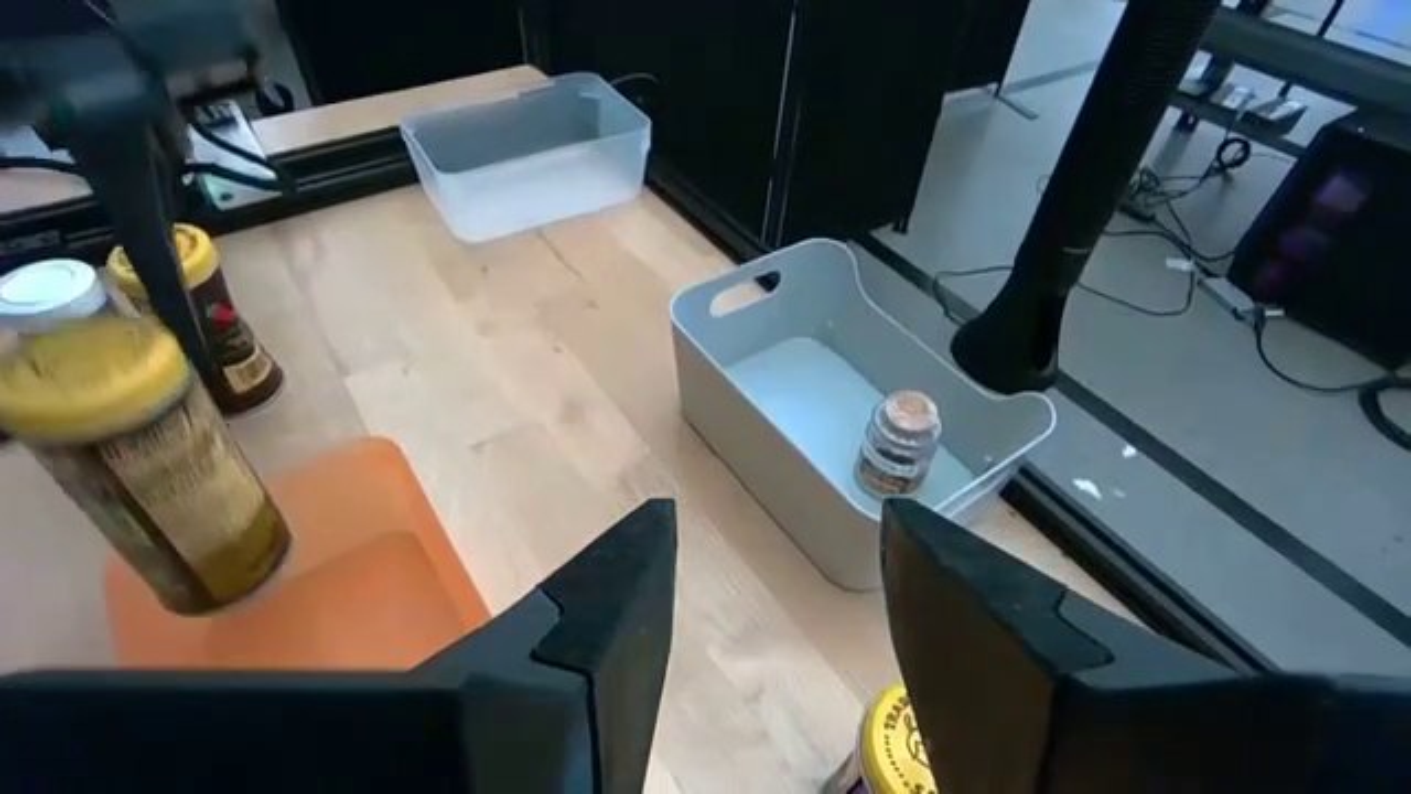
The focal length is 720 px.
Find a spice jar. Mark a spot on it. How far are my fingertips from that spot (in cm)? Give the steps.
Where the fingertips would meet: pixel (781, 522), depth: about 10.9 cm
Spice jar: pixel (111, 411), depth: about 20.5 cm
Ahead = object depth - fingertip depth = 20.5 - 10.9 = 9.6 cm
Right of the fingertips: about -18.5 cm
Down from the fingertips: about -1.5 cm
Distance = sqrt(ahead^2 + right^2 + down^2) = sqrt(9.6^2 + (-18.5)^2 + (-1.5)^2) = 20.9 cm
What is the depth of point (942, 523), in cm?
9.3
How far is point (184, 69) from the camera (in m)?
0.209
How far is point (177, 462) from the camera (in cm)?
22.8
